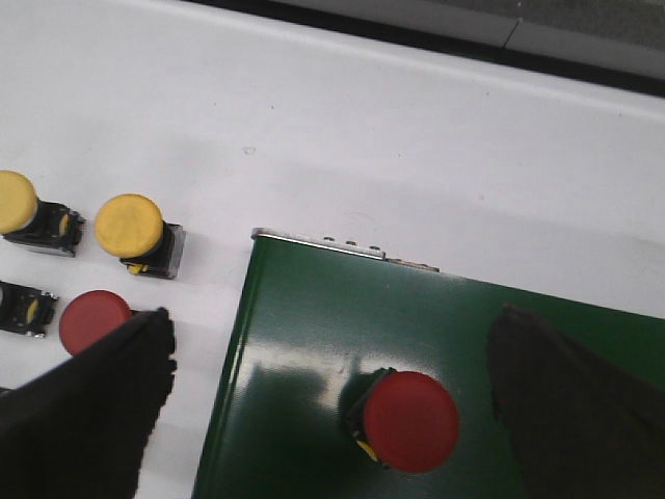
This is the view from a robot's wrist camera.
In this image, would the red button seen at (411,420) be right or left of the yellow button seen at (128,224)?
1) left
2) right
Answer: 2) right
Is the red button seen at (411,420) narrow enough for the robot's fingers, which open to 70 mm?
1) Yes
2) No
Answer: 1) Yes
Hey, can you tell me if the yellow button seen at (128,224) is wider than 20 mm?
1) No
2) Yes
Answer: 2) Yes
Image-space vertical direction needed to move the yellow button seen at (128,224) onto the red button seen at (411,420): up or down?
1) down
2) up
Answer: 1) down
